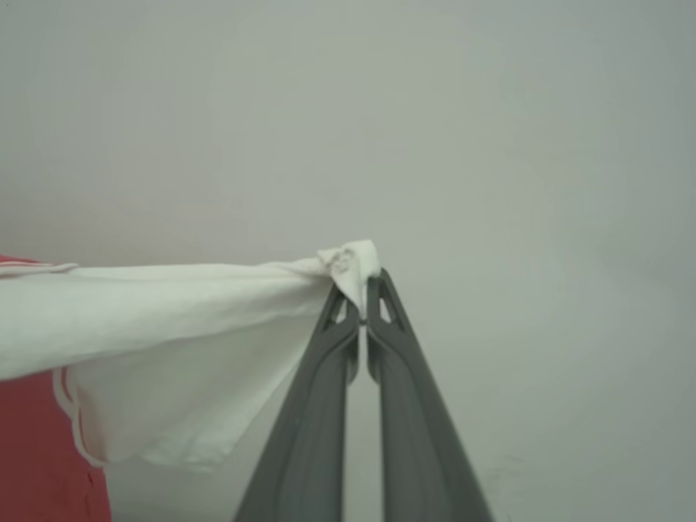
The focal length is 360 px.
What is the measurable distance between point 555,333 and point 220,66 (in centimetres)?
47.1

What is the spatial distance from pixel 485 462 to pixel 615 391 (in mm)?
197

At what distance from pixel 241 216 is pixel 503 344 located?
0.339 meters

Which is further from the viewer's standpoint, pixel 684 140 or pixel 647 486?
pixel 647 486

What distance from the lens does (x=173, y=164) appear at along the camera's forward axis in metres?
0.361

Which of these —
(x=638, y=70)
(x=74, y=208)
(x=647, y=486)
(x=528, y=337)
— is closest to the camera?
(x=638, y=70)

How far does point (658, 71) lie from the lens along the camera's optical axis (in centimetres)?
32.3

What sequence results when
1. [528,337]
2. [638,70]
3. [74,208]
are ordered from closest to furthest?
[638,70]
[74,208]
[528,337]

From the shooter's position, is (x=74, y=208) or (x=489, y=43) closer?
(x=489, y=43)

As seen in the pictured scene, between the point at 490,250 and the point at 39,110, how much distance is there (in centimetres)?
48.4

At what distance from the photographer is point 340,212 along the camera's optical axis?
1.232 ft

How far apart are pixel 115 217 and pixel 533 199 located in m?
0.442

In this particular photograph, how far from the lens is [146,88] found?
34.2 centimetres

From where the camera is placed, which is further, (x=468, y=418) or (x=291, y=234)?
(x=468, y=418)

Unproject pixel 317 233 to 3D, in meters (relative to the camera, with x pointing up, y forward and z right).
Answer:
(0.030, 0.382, -0.033)

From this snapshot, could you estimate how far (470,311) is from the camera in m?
0.409

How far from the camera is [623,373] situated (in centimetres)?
43.8

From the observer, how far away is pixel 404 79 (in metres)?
0.338

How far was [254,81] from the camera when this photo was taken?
34.0 cm

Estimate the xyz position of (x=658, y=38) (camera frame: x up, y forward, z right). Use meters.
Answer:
(0.215, 0.314, 0.299)

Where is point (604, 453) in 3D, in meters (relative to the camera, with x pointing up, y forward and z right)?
(-0.275, 0.481, 0.365)

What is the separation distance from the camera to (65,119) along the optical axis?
0.348 meters

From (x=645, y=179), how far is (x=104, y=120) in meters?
0.562
